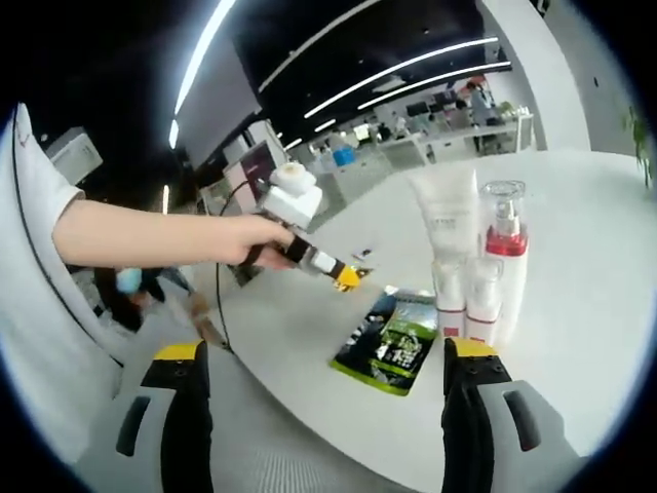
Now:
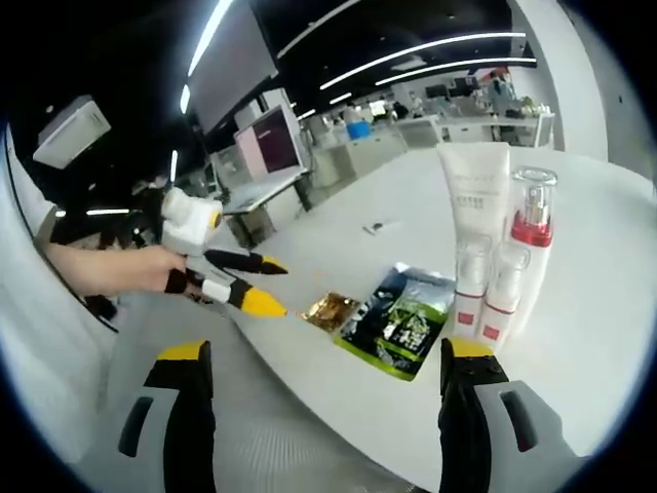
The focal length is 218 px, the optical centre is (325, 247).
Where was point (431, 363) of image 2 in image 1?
[424, 377]
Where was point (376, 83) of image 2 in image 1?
[358, 107]
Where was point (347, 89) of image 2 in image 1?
[331, 116]
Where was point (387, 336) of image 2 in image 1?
[380, 356]
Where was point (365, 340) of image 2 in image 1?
[360, 362]
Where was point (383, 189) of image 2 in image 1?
[370, 215]
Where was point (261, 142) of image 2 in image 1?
[249, 176]
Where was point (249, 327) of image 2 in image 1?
[249, 357]
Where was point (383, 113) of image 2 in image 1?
[367, 137]
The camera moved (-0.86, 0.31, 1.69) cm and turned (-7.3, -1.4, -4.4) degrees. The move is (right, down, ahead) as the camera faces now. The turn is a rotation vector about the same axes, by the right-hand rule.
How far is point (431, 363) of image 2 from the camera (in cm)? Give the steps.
In image 1: (424, 377)
Lens distortion: too large to triangulate
Estimated depth ~ 18.0 cm
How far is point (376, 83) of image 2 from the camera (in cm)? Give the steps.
In image 1: (358, 107)
Lens distortion: too large to triangulate
Estimated depth ~ 353.2 cm
